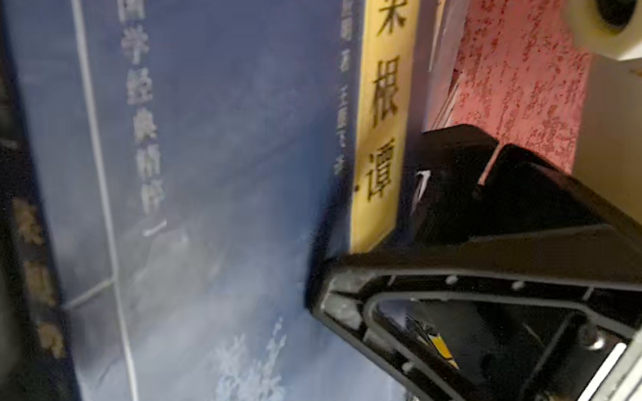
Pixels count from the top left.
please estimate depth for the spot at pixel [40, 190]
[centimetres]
6.8cm
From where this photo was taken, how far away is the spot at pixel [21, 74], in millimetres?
61mm
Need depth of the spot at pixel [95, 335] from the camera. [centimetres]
8.2cm
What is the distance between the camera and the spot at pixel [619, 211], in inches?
6.9in
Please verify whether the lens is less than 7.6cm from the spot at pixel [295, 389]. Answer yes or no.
no
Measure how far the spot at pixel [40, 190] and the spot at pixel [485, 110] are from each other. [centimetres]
69.2cm
